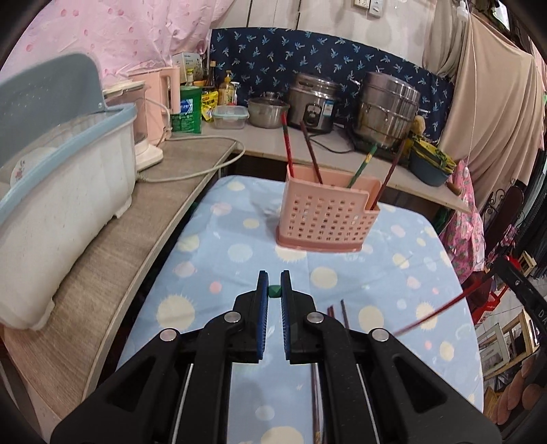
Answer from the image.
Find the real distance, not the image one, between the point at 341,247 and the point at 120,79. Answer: 80.3 cm
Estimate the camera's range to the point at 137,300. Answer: 28.1 cm
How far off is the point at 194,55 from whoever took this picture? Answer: 79.4 cm
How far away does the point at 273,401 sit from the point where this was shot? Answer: 19.9 cm
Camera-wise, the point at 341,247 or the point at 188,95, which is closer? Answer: the point at 341,247
